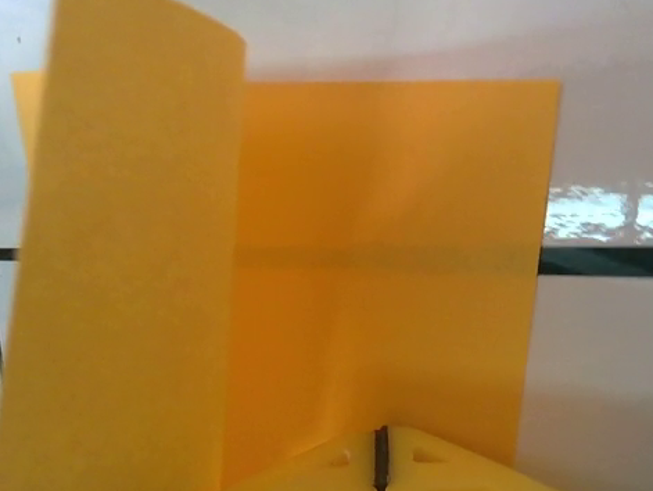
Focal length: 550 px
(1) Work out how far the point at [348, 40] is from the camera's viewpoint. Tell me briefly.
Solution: Roughly 3.5 inches from the viewpoint.
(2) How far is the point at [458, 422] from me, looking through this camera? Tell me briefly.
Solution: Somewhere near 3.3 inches.
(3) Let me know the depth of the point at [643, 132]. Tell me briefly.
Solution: 2.5 inches or so.
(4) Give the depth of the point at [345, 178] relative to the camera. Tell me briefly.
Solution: About 3.6 inches.
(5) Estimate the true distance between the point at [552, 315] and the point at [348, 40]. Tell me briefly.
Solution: I get 2.1 inches.
